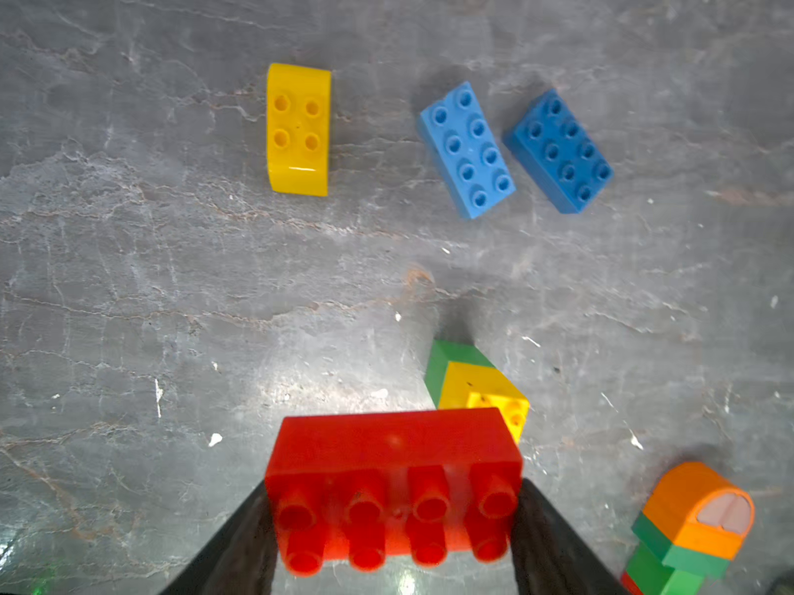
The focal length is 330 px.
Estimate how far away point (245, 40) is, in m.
0.183
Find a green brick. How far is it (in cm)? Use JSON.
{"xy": [683, 559], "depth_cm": 26.8}
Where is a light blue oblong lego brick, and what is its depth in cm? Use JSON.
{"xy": [454, 131], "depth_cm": 18.9}
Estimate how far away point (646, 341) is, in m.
0.258
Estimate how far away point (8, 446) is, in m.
0.211
